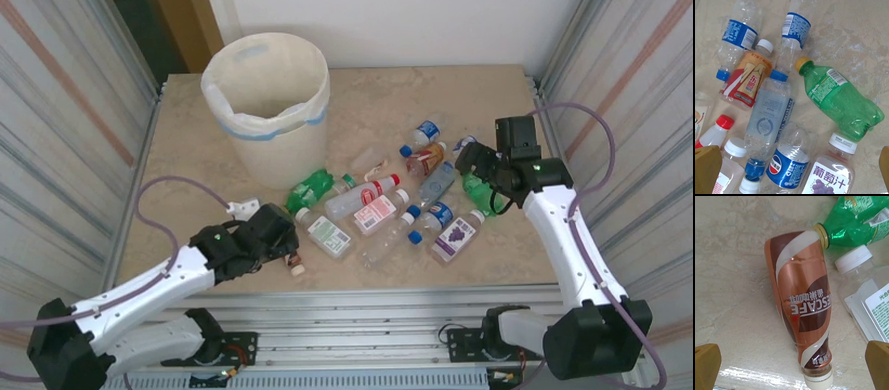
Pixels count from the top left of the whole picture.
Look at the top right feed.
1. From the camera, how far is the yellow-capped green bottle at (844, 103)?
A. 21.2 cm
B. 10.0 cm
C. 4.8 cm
A.
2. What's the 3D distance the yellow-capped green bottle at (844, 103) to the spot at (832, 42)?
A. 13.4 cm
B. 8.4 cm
A.
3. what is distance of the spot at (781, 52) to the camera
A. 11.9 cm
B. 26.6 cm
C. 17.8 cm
B.
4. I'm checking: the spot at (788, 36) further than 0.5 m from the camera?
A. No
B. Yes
A.
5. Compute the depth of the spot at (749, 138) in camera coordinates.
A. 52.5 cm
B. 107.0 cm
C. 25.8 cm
C.
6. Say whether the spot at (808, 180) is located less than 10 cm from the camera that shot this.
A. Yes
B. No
B.
